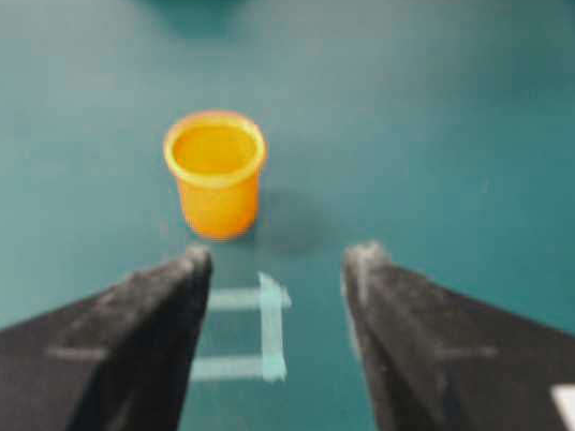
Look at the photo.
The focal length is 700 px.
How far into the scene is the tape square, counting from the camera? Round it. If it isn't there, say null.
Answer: Roughly 39 cm from the viewpoint.
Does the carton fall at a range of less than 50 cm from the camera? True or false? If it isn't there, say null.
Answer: null
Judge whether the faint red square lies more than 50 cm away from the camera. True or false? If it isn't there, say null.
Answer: null
